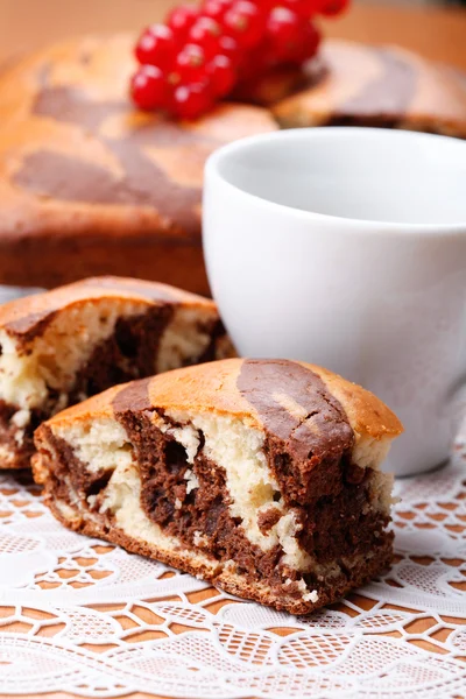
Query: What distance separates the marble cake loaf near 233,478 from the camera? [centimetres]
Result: Close to 34.3 centimetres.
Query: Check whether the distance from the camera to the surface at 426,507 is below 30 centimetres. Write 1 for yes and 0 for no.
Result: 0
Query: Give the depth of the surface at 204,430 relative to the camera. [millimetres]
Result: Roughly 345 millimetres.
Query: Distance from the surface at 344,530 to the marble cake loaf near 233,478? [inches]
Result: Somewhere around 1.1 inches.
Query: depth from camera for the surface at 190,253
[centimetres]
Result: Approximately 47.9 centimetres.
